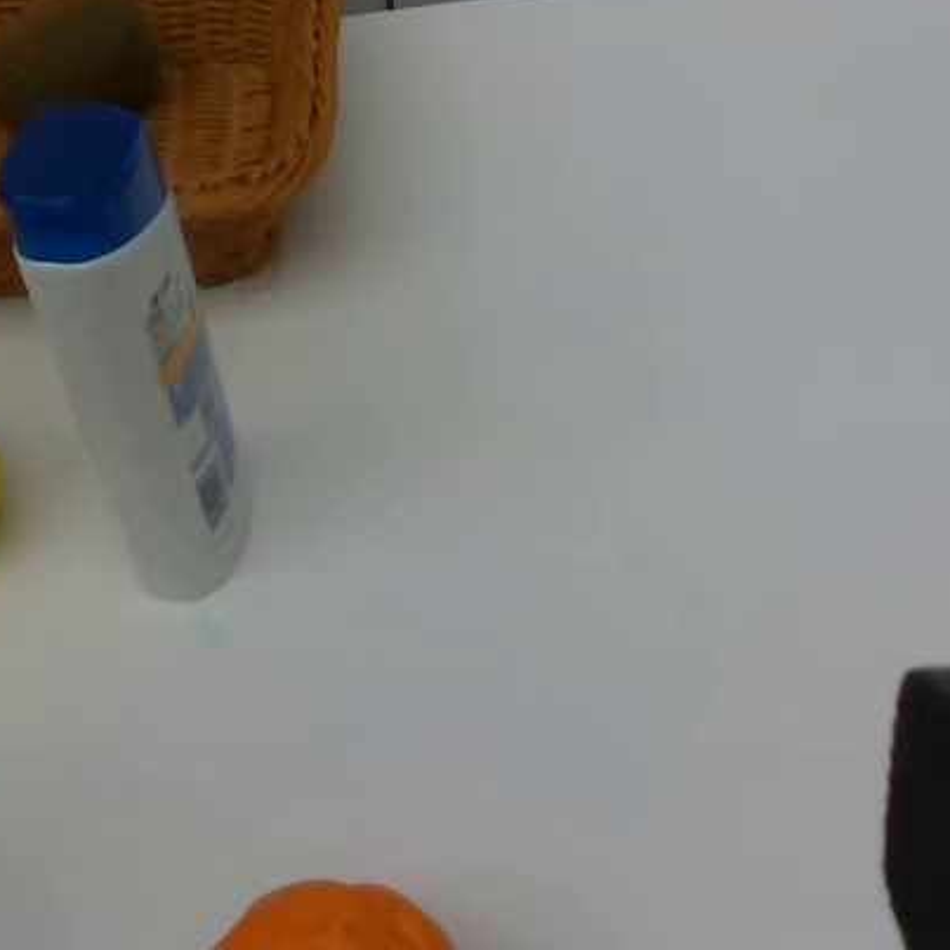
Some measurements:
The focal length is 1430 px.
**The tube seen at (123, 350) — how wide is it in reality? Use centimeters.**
4.2

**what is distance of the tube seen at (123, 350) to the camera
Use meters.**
0.379

